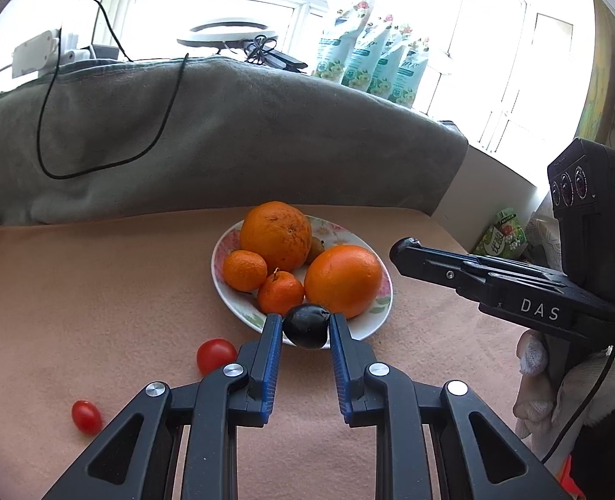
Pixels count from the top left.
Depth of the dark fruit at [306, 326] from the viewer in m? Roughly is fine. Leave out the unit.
0.12
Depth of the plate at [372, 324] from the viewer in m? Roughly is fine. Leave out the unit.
0.22
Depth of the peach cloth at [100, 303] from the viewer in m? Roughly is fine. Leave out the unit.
0.18
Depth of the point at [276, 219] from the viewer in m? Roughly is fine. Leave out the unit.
0.23
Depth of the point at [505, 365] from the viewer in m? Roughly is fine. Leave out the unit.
0.23
